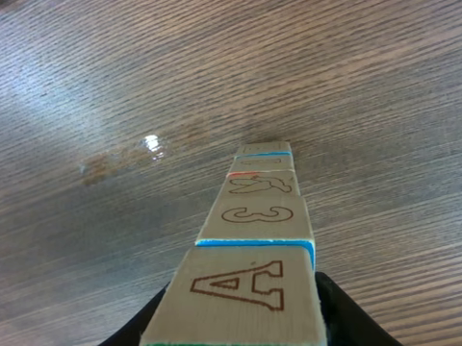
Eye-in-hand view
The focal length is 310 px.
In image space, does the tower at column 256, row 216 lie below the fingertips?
No.
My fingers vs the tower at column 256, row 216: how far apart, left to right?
Right: 1 mm.
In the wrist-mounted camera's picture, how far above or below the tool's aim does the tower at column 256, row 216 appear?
Up: 23 mm.
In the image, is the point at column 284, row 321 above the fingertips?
No.
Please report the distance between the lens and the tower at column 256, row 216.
87 mm.
